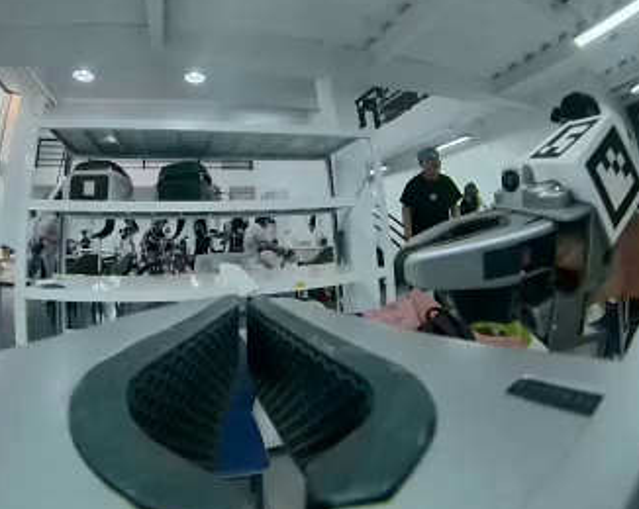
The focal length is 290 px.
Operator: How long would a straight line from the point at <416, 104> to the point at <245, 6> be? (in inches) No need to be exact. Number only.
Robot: 177
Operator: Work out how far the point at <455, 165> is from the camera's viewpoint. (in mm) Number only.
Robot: 6009
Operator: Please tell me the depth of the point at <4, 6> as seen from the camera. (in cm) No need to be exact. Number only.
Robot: 80
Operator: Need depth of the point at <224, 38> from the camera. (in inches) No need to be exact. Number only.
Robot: 72
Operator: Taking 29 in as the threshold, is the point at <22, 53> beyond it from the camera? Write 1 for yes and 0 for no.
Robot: 1
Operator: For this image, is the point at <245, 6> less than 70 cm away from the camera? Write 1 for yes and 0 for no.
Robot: 0
